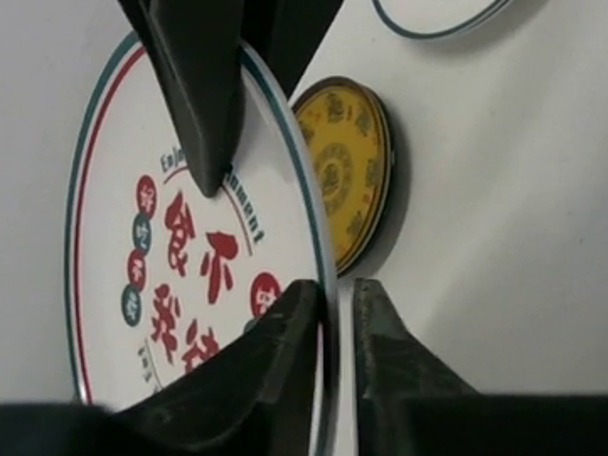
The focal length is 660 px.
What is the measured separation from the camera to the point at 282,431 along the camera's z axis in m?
0.096

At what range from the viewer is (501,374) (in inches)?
13.89

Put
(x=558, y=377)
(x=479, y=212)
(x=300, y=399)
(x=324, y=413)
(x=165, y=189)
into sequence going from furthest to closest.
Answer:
(x=479, y=212) → (x=558, y=377) → (x=165, y=189) → (x=324, y=413) → (x=300, y=399)

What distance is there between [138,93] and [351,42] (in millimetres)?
316

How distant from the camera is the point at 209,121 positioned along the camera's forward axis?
0.574 ft

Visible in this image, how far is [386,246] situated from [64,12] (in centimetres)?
43.9

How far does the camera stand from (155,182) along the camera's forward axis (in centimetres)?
23.5

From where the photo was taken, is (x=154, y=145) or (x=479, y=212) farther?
(x=479, y=212)

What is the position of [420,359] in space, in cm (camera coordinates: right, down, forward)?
(1.7, 1.9, 9.5)

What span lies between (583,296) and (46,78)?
0.594m

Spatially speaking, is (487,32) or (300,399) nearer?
(300,399)

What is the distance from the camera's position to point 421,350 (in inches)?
3.89

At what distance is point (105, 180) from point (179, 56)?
121 millimetres

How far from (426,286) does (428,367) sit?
1.068 ft

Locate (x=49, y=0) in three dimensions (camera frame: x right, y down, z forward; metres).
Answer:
(-0.252, -0.226, 0.666)

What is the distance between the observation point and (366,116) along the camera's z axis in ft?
1.499

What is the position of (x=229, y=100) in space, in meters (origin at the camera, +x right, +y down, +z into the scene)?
(-0.019, -0.034, 0.173)

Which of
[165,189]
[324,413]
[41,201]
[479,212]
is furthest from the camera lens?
[41,201]

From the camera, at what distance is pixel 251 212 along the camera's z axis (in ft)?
0.619

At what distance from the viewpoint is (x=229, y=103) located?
17.3 cm

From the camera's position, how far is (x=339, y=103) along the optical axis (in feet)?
1.593

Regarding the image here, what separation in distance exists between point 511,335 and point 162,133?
0.221 m

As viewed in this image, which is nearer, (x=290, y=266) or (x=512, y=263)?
(x=290, y=266)
